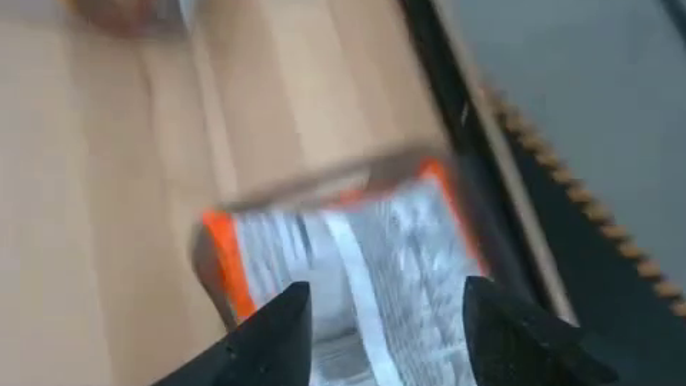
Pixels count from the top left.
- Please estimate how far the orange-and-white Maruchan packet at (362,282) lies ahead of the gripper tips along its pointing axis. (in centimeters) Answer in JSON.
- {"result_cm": 6.6}
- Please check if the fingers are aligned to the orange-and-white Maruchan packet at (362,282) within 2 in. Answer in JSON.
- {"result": true}
